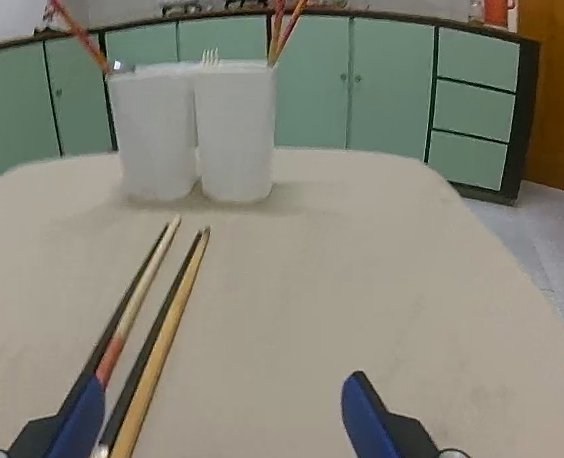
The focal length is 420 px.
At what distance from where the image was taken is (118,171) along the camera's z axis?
0.464 meters

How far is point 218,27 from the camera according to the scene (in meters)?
1.792

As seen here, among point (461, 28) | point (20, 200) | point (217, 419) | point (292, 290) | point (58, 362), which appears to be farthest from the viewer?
point (461, 28)

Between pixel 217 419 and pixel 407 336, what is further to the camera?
pixel 407 336

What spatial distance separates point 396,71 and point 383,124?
0.255 m

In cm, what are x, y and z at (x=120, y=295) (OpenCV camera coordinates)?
(-10.3, 4.2, 24.8)

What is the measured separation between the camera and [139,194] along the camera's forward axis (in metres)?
0.385

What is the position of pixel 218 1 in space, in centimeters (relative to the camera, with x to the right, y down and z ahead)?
(-33.4, -139.6, 223.0)

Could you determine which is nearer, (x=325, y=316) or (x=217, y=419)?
(x=217, y=419)

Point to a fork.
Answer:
[209, 56]

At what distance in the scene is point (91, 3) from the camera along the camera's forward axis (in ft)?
7.864

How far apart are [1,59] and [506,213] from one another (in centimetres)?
228.5

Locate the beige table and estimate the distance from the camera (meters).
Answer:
(290, 308), 0.242 meters

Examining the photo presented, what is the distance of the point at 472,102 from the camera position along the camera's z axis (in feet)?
5.325

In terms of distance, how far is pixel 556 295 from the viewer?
45.30 inches

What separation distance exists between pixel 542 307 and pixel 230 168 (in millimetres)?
283

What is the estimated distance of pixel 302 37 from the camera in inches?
67.64

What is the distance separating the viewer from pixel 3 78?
1.365 m

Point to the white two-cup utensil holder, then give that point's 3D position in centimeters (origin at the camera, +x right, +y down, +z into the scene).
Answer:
[196,133], at (-7.6, -8.9, 36.6)

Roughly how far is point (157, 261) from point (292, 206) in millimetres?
141
